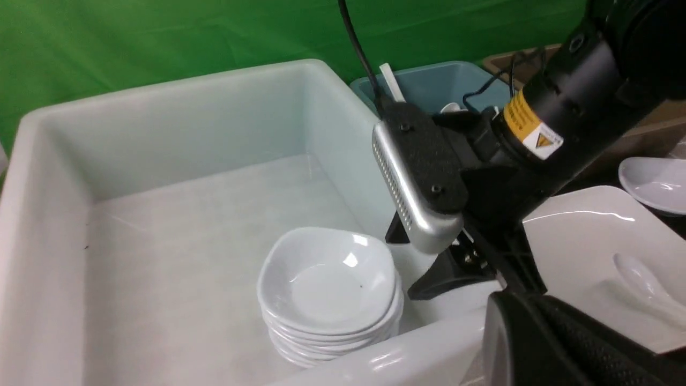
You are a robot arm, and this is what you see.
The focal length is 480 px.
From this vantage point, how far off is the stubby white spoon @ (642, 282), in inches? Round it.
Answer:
21 inches.
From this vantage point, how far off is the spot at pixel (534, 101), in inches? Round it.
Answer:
10 inches.
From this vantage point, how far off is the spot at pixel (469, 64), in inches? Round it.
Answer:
33 inches.
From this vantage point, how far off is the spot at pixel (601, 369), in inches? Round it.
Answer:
3 inches.
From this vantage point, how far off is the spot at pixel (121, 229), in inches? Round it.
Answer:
26 inches.
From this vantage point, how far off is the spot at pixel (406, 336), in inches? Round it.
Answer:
14 inches.
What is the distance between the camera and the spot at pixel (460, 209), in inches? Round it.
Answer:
9 inches.
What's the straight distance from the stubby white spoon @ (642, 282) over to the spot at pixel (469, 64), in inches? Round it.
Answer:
18 inches.
